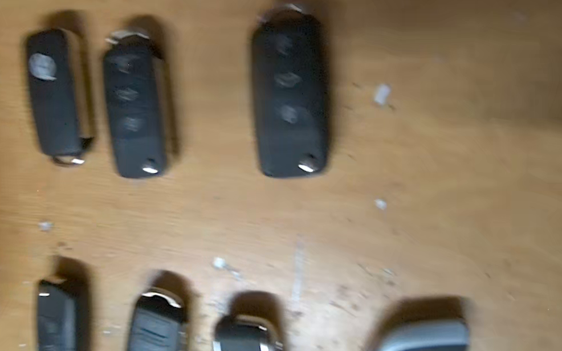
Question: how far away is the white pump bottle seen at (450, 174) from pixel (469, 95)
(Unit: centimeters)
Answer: I can't tell, because I don't see any white pump bottle.

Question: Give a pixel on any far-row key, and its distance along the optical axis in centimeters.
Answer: (291, 98), 16.1 cm

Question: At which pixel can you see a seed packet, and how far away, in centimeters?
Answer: I can't find the seed packet in this picture.

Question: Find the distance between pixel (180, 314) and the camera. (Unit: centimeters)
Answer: Pixel (180, 314) sits about 20.3 cm away.

